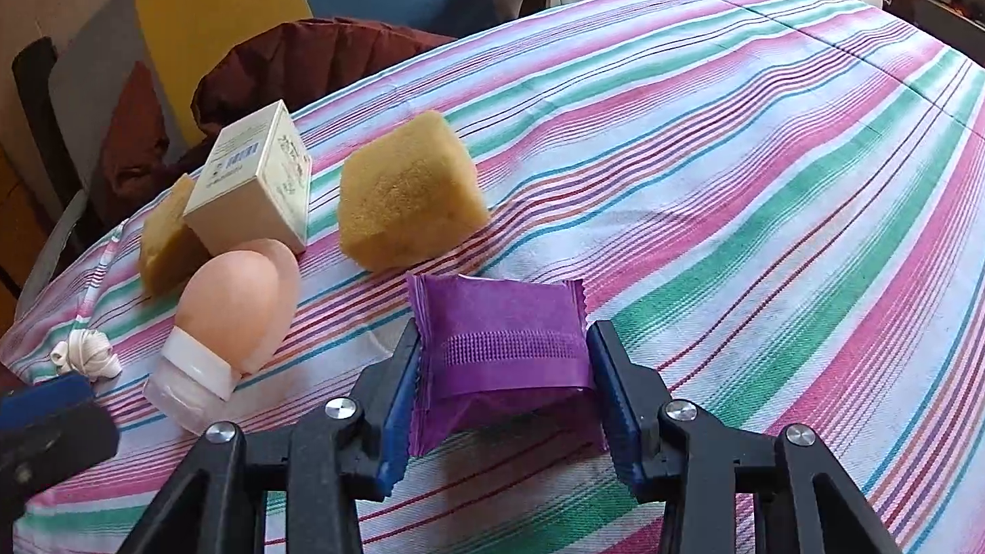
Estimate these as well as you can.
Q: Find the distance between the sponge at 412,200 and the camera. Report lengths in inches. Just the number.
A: 6.2
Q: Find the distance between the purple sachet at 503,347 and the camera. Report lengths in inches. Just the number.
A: 3.8
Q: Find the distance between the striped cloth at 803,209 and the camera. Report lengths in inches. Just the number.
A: 5.7
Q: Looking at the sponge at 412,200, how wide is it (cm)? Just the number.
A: 6.0
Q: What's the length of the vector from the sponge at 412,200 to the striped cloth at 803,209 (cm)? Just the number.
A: 16.2
